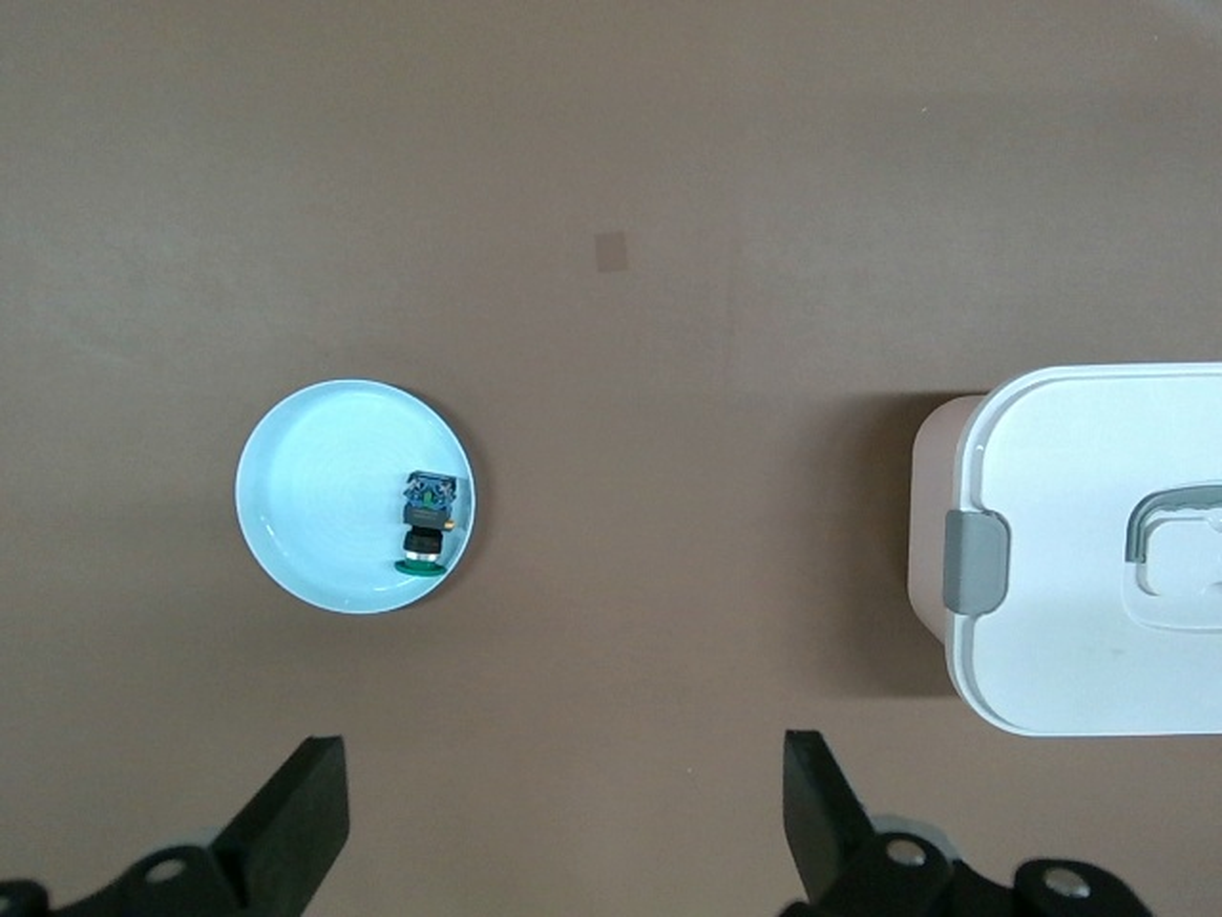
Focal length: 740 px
Prompt: Teleop here, how wide is the light blue plate so I can set the jaws?
Response: 7.2 inches wide.

